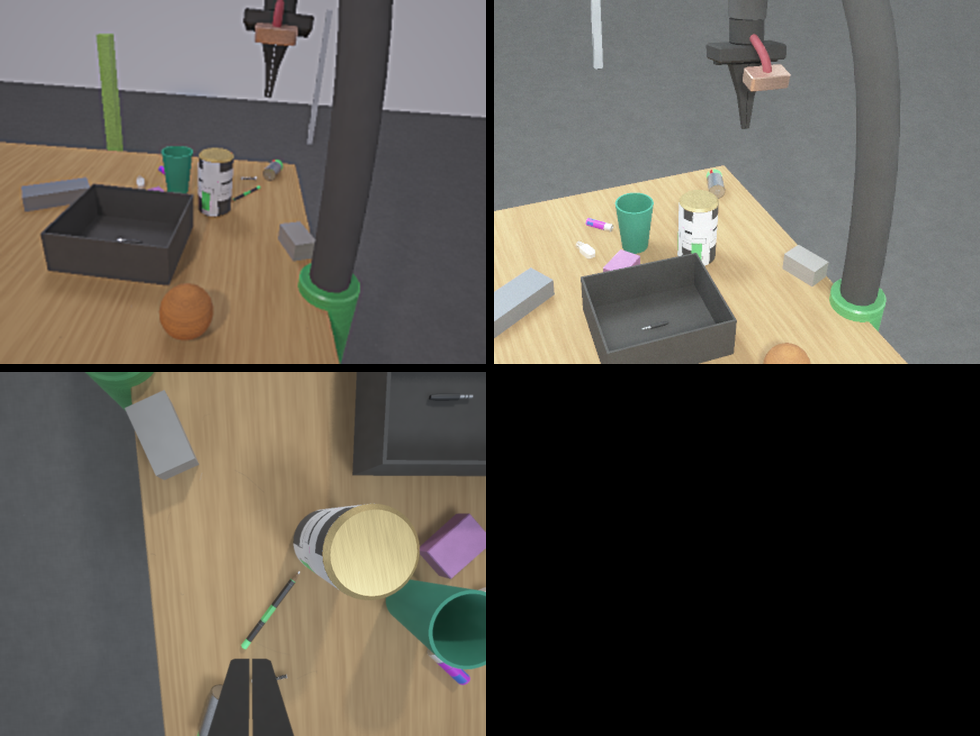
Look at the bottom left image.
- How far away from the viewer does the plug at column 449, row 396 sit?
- about 0.302 m
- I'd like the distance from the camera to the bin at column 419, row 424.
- about 0.311 m
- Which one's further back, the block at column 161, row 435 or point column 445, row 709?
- point column 445, row 709
